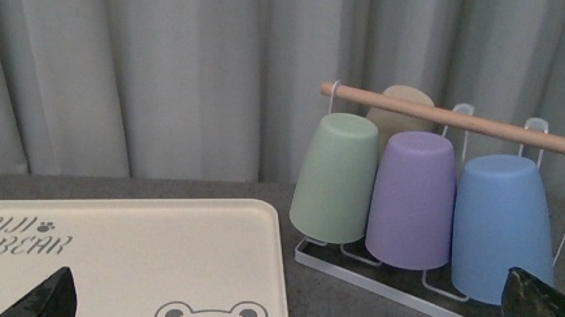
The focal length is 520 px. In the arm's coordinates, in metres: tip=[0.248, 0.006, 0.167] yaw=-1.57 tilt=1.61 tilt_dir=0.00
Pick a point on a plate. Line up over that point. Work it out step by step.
Plate: at (182, 315)
Where the gripper would land: below the picture
Offset right in the picture ≈ -0.067 m
Offset up in the picture ≈ 0.281 m
Picture right, in the arm's axes = (cos(yaw), sin(yaw)) = (cos(-1.57), sin(-1.57)) = (0.001, -1.000)
Picture up, in the arm's axes = (-sin(yaw), cos(yaw)) = (1.000, 0.001)
Move = offset right × picture right + offset up × picture up = -0.067 × (0.001, -1.000) + 0.281 × (1.000, 0.001) = (0.281, 0.067) m
New position = tip + move = (0.248, 0.006) + (0.281, 0.067) = (0.529, 0.073) m
Distance to move = √(0.281² + 0.067²) = 0.289 m
Lined up before the move (within 0.02 m)? 0.289 ≥ 0.02, so no
